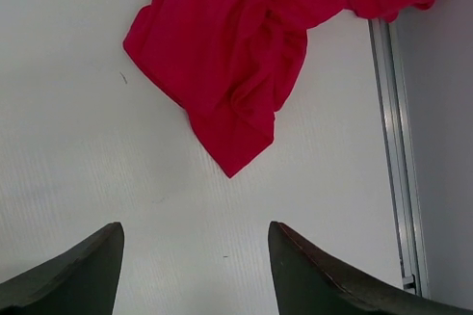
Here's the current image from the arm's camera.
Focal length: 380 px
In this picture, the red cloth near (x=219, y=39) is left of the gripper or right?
Looks like right.
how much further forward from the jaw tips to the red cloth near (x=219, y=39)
Looks like 27.7 cm.
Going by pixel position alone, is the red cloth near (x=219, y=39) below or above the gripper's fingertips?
In the image, the red cloth near (x=219, y=39) is above the gripper's fingertips.
